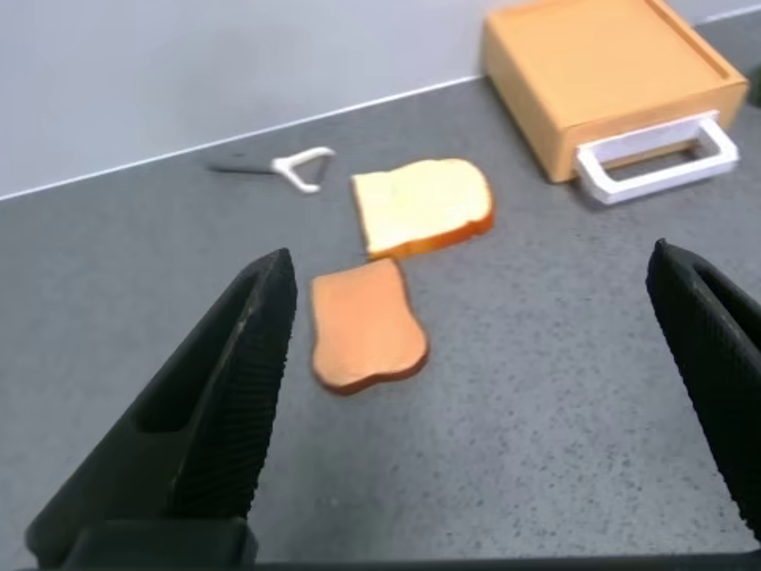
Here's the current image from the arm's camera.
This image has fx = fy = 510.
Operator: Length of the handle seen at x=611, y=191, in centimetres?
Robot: 15.2 centimetres.
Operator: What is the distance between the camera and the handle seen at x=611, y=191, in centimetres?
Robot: 47.1 centimetres.
